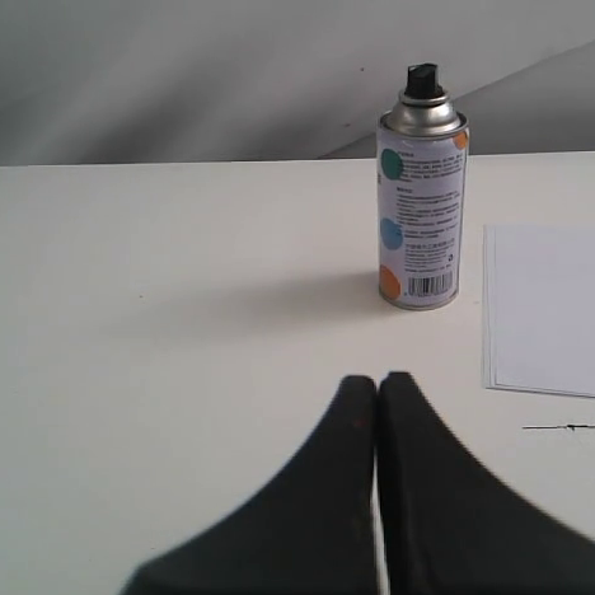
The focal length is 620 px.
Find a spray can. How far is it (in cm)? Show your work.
Pixel: (424, 210)
Edge pixels: (423, 64), (423, 309)
Size in the image = 309 - 64 = 245 px
True size ~ 16.9 cm
Distance = focal length * true size / size in the image = 620 * 16.9 / 245 = 42.8 cm
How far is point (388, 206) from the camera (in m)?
0.420
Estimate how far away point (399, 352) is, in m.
0.417
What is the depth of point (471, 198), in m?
0.610
